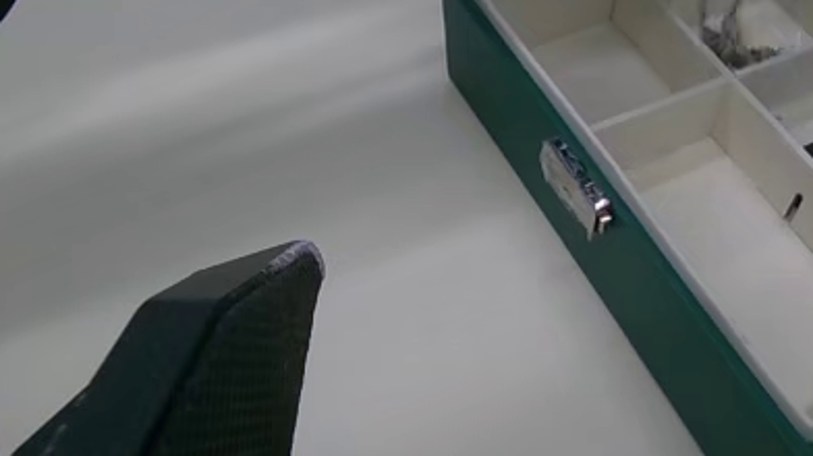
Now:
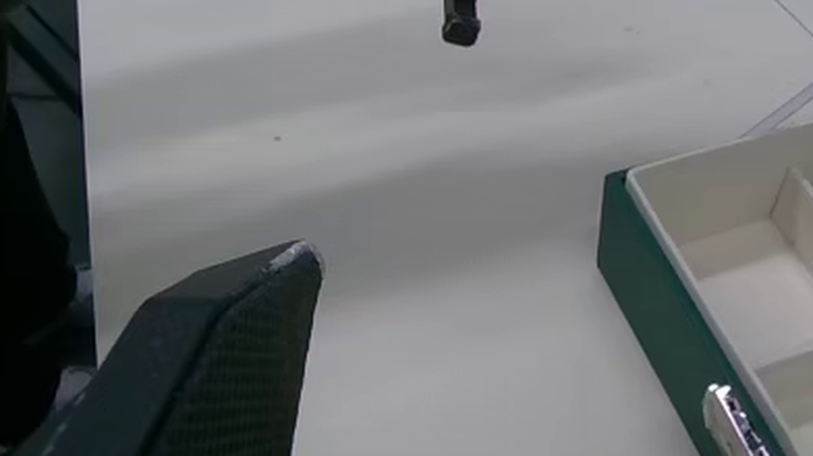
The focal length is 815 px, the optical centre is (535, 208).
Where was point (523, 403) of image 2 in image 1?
[385, 200]
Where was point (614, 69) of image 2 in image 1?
out of view
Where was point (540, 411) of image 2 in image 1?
[401, 205]
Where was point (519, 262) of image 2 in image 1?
[373, 80]
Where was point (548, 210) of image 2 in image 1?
[399, 32]
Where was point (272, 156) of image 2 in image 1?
[115, 7]
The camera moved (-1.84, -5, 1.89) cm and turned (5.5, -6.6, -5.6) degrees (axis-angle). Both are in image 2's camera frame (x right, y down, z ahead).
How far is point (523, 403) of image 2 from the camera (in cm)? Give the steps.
In image 1: (385, 200)
Lens distortion: small
Corrected for the turn = (385, 200) rotated by (-5.5, 6.6, 5.6) degrees = (478, 268)
Parallax in y = 268 - 403 = -135 px
Pixels from centre = 268 - 208 = 60 px
Depth = (focal length × move down - pixels from centre × move ahead) / parallax = (815 × (-5) - 60 × 1.89) / (-135) = (-4075 - 113.4) / (-135) = -4188.4 / (-135) = 31.0 cm
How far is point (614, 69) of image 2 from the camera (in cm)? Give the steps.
In image 1: out of view, so can't triangulate
Estimated depth ≈ 43.6 cm
